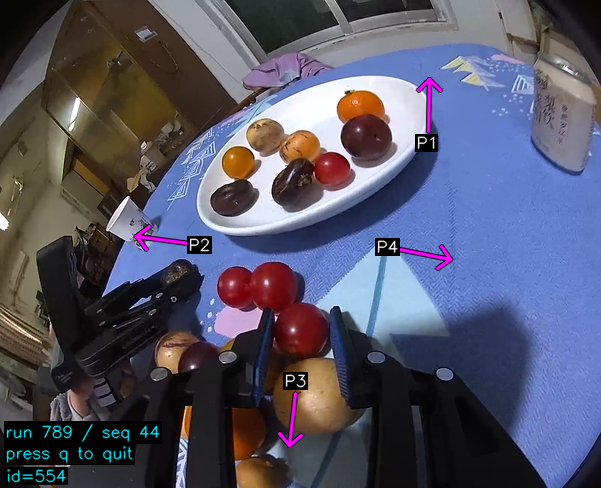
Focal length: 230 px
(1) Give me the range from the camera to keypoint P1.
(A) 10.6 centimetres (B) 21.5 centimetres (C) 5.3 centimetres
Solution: B
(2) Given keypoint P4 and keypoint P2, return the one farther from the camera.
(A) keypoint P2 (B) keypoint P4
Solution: A
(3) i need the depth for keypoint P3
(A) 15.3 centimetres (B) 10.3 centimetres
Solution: B
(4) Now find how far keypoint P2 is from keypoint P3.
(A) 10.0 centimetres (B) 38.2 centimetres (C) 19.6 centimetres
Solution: B
